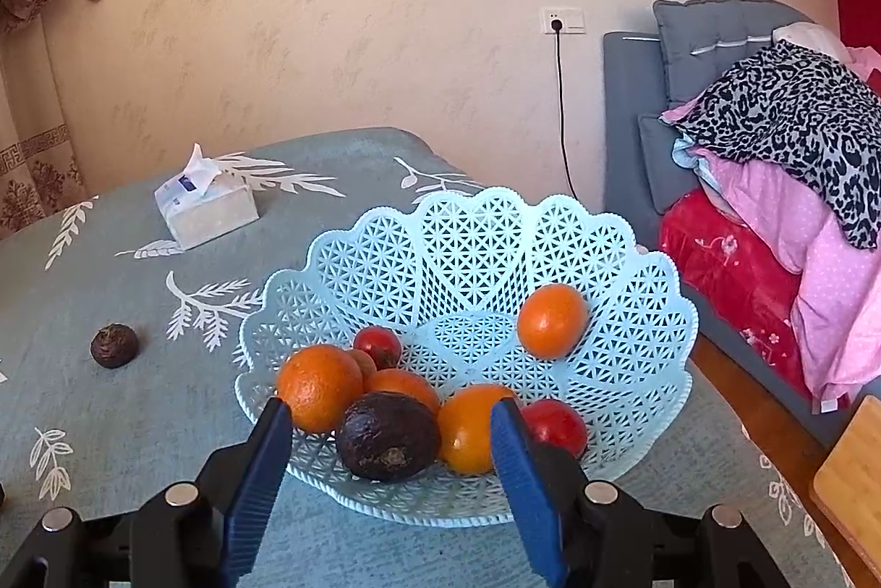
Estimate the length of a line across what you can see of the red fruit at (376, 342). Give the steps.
Physical size ~ 2.6 cm
Opposite edges: (363, 329), (398, 362)
Apparent size = sqrt((398 - 363)**2 + (362 - 329)**2) = 48 px
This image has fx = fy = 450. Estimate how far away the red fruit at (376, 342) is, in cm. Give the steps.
Distance from the camera = focal length * physical size / apparent size = 450 * 2.6 / 48 = 24.4 cm
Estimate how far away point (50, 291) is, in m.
0.398
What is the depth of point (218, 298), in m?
0.339
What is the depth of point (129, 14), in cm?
87.3
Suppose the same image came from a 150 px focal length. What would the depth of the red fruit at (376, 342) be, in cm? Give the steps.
Distance from the camera = focal length * physical size / apparent size = 150 * 2.6 / 48 = 8.1 cm
